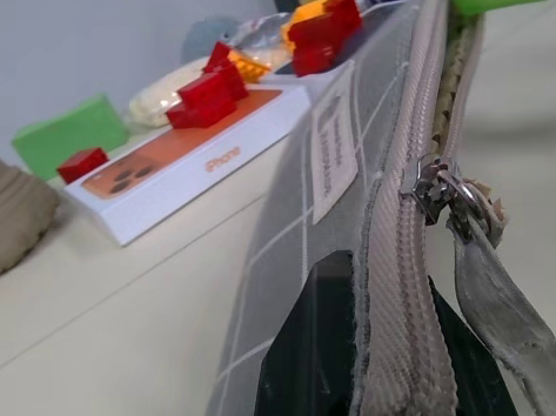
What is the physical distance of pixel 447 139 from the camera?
0.093m

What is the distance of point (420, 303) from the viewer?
6.3cm

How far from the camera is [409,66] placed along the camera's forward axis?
11.0 centimetres

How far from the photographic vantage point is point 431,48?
0.111m

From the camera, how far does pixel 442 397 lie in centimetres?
5.4

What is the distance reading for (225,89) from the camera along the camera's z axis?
0.367m

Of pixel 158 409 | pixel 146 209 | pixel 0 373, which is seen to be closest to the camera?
pixel 158 409

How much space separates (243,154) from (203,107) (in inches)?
2.02

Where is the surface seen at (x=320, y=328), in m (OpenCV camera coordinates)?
(0.006, 0.017, 0.065)

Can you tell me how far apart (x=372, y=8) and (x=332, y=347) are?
47.4cm

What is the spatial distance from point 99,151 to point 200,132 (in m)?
0.109

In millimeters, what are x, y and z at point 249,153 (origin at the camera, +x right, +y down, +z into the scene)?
(-20, -40, 344)

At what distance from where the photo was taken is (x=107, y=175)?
1.161 ft

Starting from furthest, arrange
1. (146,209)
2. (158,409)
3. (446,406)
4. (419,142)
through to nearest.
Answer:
(146,209) > (158,409) > (419,142) > (446,406)

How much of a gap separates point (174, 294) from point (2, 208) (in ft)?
0.581

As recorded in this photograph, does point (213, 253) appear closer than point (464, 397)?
No

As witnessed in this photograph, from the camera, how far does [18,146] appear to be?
1.567 feet

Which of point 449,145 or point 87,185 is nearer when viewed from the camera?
point 449,145

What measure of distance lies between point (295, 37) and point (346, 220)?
1.052ft

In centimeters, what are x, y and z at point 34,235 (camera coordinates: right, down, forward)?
(-17.8, 2.1, 35.4)

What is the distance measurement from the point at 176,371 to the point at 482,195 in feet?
0.503

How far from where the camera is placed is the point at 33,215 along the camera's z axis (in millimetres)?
353
